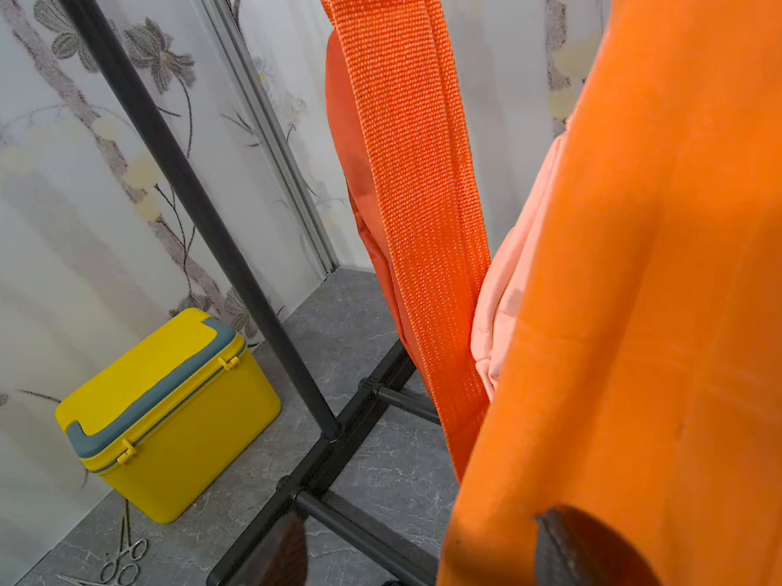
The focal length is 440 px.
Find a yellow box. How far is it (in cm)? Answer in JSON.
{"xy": [166, 415], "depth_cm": 54.1}
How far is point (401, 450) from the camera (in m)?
0.566
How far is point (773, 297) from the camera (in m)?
0.077
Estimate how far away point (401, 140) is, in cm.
15.0
